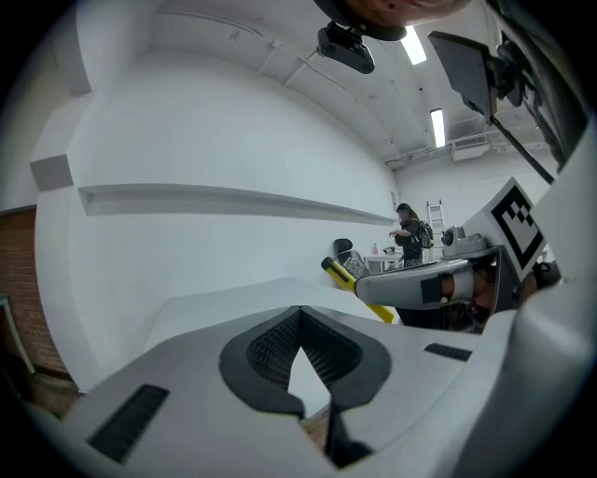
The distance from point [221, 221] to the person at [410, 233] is 7 ft.
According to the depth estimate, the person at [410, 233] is 5 ft from the camera.
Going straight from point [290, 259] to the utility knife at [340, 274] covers 4 ft.
